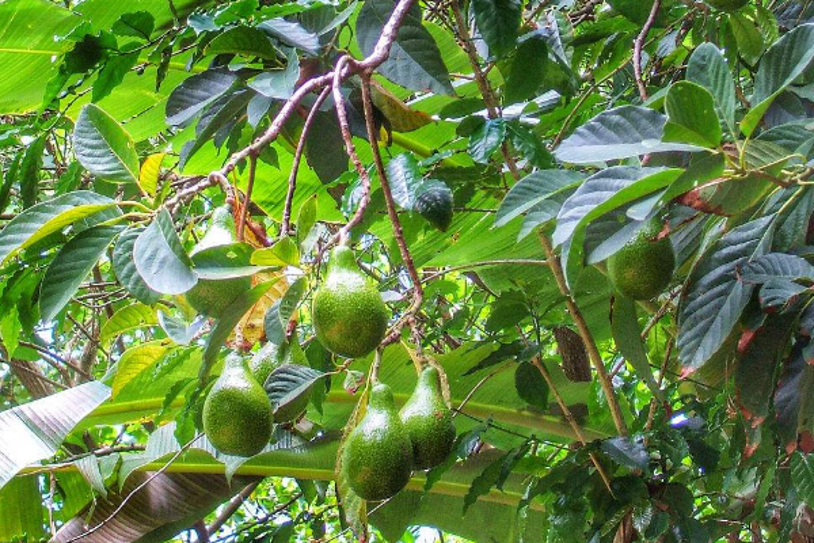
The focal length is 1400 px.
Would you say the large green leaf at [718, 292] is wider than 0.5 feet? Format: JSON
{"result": false}
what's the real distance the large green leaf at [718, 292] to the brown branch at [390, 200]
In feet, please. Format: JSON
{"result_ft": 1.5}
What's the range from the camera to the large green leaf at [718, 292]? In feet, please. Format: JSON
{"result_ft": 5.6}
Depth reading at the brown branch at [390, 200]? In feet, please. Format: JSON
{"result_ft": 5.1}
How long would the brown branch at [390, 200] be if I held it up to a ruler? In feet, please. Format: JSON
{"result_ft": 0.9}
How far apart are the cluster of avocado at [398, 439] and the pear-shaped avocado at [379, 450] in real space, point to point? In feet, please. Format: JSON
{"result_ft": 0.1}
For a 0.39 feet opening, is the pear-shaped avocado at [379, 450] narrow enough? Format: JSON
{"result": true}
